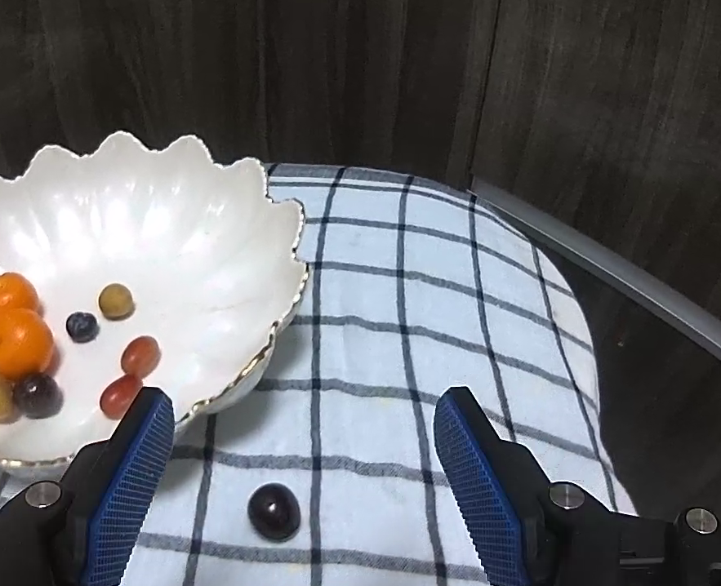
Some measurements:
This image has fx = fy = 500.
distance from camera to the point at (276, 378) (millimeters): 296
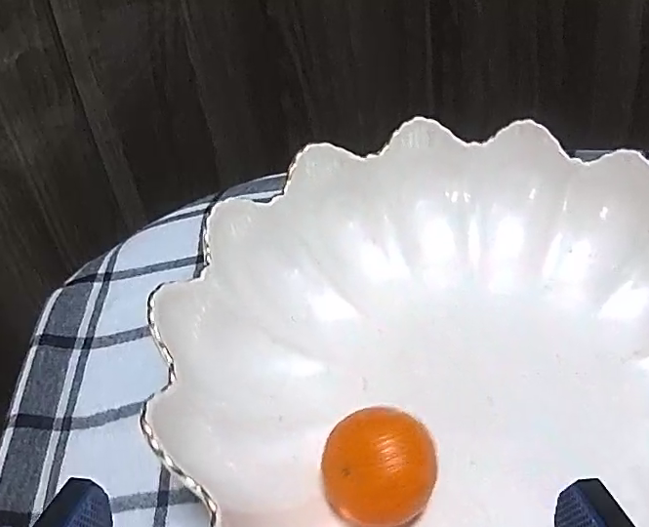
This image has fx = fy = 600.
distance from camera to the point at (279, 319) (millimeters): 290
